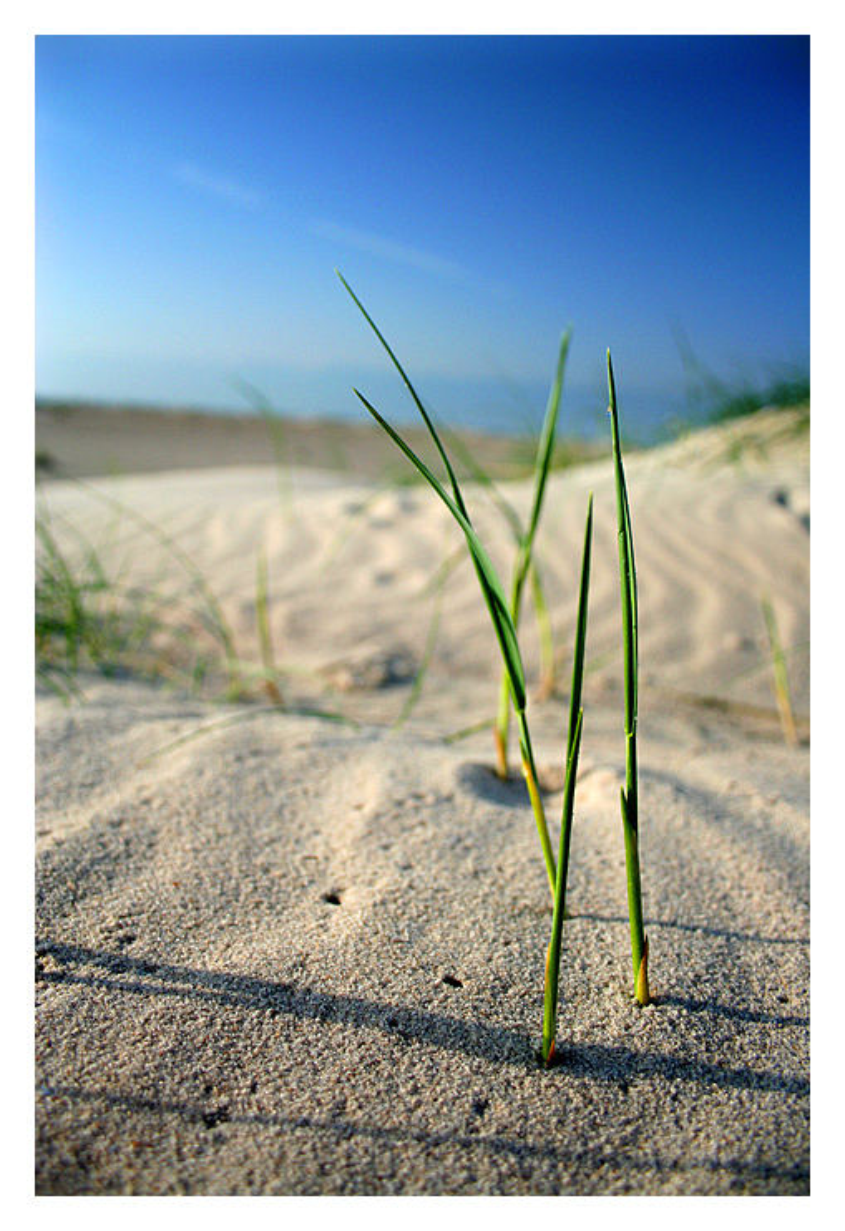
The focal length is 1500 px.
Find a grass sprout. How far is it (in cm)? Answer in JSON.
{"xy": [628, 709], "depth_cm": 44.2}
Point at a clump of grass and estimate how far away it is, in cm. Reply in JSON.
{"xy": [512, 672], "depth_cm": 44.7}
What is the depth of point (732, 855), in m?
0.598
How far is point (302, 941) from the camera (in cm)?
50.9
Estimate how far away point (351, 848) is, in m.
0.579
